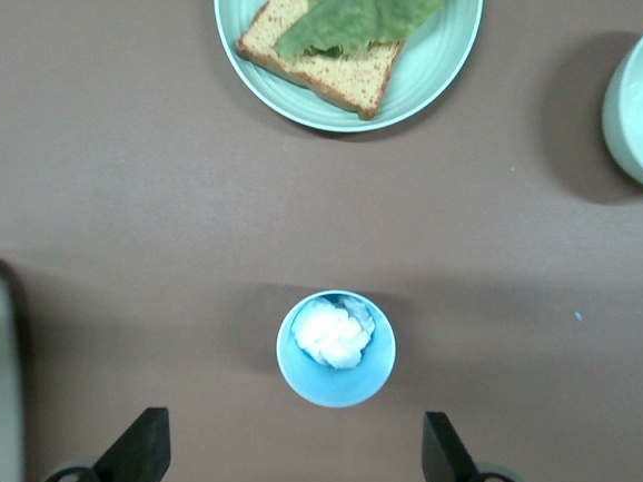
Left or right: which way must the jaws travel to line up with the pale green bowl at <640, 99>? Reply in plain English.
Right, that's it.
fingertips to the plate at <435, 52> under 0.38 m? Return a boolean.
True
Ignoring left-right and up-down, how far ahead of the fingers along the gripper's pointing direction is the pale green bowl at <640, 99>, in metres? Reply in plain English.
0.182 m along the approach axis.
Would the jaws have to travel up or down in the wrist-cam image to be aimed directly at the pale green bowl at <640, 99>? Reply in plain English.
Up in the wrist-cam view.
